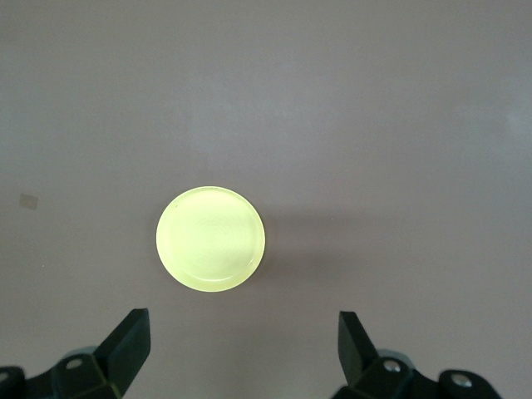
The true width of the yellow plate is 0.19 m.
